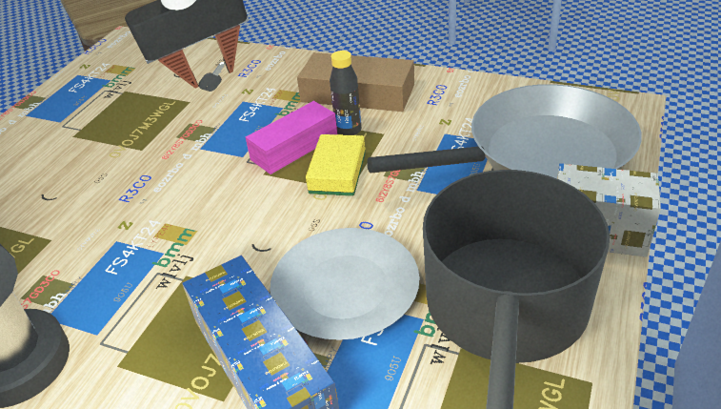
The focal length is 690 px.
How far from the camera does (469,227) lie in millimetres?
876

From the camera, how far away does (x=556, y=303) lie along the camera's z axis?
69.5 centimetres

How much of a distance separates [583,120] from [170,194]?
0.65 metres

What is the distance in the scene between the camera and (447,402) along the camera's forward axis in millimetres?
728

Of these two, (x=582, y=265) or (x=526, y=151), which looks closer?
(x=582, y=265)

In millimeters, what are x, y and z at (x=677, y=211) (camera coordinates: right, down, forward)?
(872, 18, 1893)

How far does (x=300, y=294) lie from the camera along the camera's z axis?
84.9 cm

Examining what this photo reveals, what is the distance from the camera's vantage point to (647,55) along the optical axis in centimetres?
251.5

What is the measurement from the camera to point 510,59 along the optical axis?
256.7cm

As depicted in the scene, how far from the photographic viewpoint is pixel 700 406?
3.837 ft

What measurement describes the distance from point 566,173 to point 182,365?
0.52m

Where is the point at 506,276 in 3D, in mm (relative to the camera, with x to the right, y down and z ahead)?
(180, 88, 850)

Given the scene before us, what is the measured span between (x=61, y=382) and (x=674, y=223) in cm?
161.0

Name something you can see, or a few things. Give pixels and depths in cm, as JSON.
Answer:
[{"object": "pot", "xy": [513, 255], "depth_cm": 87.5}, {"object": "box", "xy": [373, 79], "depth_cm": 113.3}, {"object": "plate", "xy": [345, 283], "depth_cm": 86.0}]

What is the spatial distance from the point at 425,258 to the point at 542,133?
1.300 feet

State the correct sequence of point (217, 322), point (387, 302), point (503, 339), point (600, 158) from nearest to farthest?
point (503, 339)
point (217, 322)
point (387, 302)
point (600, 158)

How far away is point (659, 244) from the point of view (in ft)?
5.92
